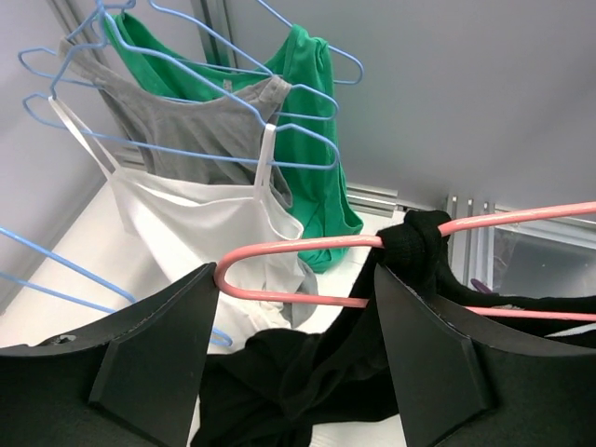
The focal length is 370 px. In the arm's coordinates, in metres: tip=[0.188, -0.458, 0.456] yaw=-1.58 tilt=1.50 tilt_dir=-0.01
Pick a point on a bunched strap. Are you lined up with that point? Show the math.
Bunched strap: pixel (418, 237)
Where the gripper would land if lowered straight down: (317, 421)
Gap right in the picture ≈ 0.048 m
Gap up in the picture ≈ 0.005 m
Picture right, in the arm's axes = (cos(yaw), sin(yaw)) = (cos(-1.58), sin(-1.58)) = (-0.009, -1.000)
Picture up, in the arm's axes = (-sin(yaw), cos(yaw)) = (1.000, -0.009)
Move = gap right · picture right + gap up · picture up = 0.048 · (-0.009, -1.000) + 0.005 · (1.000, -0.009) = (0.005, -0.048) m
Goal = tip + move = (0.188, -0.458) + (0.005, -0.048) = (0.193, -0.506) m
Distance to move = √(0.005² + (-0.048)²) = 0.048 m
Lined up (within 0.02 m)? 0.048 ≥ 0.02, so no
